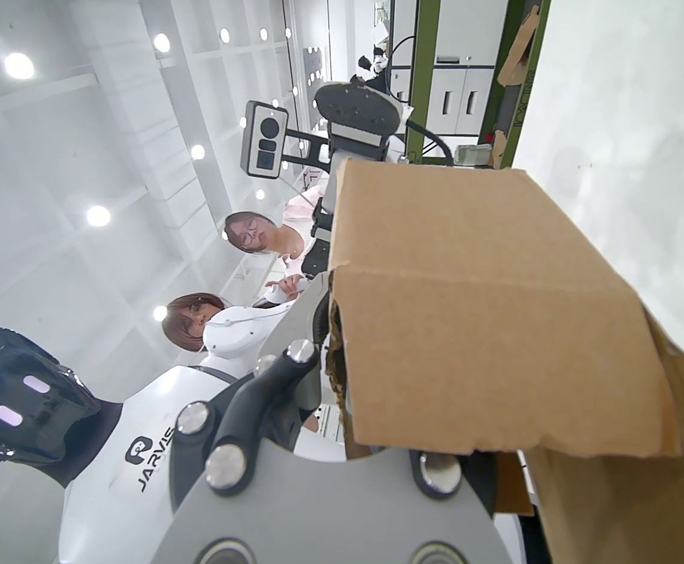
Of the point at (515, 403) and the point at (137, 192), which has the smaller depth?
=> the point at (515, 403)
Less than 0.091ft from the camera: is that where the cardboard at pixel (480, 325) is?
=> nope
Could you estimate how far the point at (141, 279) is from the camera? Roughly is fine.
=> 13ft
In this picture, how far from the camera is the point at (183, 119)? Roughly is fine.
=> 14ft
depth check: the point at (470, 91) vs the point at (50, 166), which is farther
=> the point at (50, 166)
